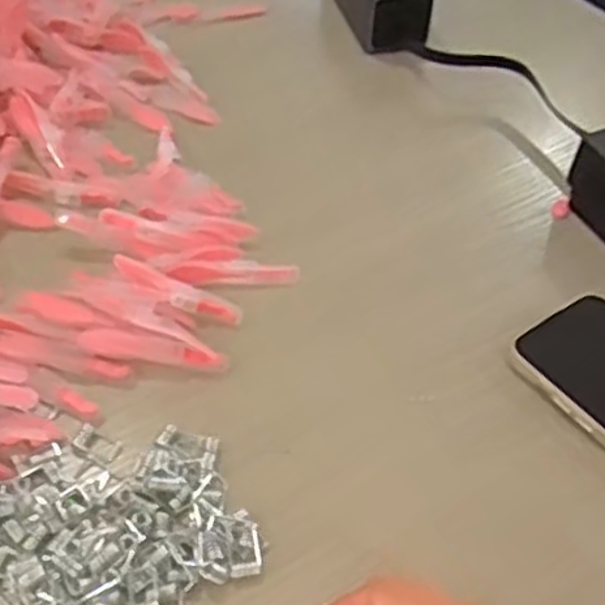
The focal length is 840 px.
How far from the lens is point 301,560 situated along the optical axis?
37.3cm

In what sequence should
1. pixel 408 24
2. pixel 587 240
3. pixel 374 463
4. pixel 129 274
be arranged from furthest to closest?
pixel 408 24 → pixel 587 240 → pixel 129 274 → pixel 374 463

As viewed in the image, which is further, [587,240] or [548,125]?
[548,125]

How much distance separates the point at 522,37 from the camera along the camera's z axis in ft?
2.51

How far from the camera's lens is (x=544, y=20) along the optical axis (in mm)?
742

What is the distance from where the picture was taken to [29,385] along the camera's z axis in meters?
0.43

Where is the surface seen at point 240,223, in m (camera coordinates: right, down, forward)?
(-0.037, -0.047, 0.508)

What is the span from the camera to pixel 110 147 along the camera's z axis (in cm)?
56.2

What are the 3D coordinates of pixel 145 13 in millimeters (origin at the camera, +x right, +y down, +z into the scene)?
(-127, -232, 691)

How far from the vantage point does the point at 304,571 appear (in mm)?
368

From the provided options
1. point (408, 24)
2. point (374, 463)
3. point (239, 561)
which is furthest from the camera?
point (408, 24)

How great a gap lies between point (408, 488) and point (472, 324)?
10.6 centimetres

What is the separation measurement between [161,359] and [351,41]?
1.167 ft

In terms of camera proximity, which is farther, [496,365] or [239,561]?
[496,365]

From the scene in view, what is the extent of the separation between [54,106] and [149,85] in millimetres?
79

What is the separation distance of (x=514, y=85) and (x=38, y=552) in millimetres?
437

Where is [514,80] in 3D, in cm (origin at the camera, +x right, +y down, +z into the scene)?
(14.6, -15.3, 59.7)

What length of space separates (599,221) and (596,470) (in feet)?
0.57

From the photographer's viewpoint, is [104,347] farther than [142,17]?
No

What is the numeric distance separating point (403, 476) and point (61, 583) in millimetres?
168

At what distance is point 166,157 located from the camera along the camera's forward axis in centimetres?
55.3

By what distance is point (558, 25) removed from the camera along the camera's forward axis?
2.403 feet

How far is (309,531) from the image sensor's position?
385 mm
